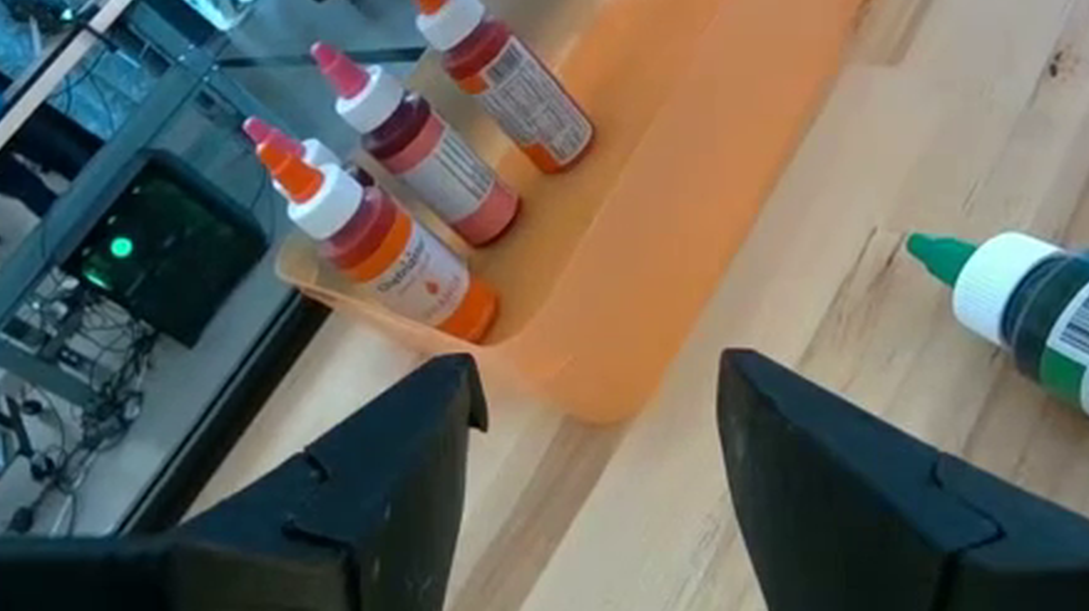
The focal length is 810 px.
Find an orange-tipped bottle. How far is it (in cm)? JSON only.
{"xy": [379, 244], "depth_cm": 30.6}
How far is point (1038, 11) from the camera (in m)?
0.27
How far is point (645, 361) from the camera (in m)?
0.27
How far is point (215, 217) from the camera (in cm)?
260.2
